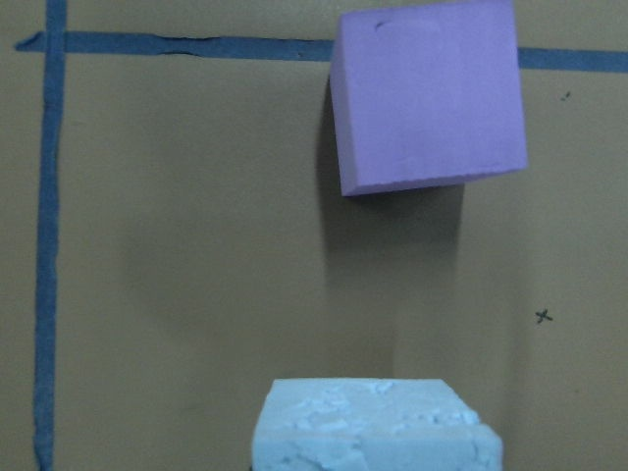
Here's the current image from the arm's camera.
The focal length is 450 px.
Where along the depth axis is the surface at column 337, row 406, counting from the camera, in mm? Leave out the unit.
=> 139
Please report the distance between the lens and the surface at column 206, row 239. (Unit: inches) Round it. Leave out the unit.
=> 8
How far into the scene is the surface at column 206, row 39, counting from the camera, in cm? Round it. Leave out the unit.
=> 21
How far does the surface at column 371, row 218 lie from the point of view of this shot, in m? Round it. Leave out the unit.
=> 0.22
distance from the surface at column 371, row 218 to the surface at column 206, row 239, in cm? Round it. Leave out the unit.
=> 8
